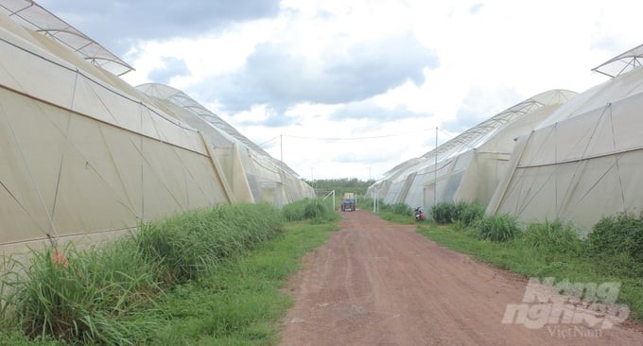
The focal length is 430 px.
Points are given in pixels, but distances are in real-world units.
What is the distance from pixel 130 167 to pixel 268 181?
17.3 meters

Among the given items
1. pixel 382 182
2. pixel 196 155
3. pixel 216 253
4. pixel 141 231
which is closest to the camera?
pixel 141 231

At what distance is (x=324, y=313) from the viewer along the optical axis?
19.7 feet

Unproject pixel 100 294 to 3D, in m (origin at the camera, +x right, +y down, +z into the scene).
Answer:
(-2.49, 1.37, 4.81)

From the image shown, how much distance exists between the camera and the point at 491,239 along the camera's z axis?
1305 centimetres

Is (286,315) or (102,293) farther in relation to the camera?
(286,315)

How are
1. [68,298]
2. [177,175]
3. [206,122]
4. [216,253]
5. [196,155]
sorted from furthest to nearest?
[206,122] > [196,155] > [177,175] > [216,253] > [68,298]

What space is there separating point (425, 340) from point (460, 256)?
667cm

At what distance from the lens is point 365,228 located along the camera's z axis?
2002 centimetres

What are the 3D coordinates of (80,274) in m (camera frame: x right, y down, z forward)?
(-2.72, 1.15, 4.83)

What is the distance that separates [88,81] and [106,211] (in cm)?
349

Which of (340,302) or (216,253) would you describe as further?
(216,253)

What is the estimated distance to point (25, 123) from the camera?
6.73 m

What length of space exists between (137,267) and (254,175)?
17.9 meters

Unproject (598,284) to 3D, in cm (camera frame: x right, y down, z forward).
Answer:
(462, 186, 713)

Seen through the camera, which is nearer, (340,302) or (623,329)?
(623,329)

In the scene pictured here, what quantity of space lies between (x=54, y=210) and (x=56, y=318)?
9.36 ft

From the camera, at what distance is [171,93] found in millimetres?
27922

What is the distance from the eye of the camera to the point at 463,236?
15.0 meters

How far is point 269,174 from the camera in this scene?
30344 millimetres

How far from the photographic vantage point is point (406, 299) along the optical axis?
668cm

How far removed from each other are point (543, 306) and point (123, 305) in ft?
18.7

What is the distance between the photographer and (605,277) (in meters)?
7.51
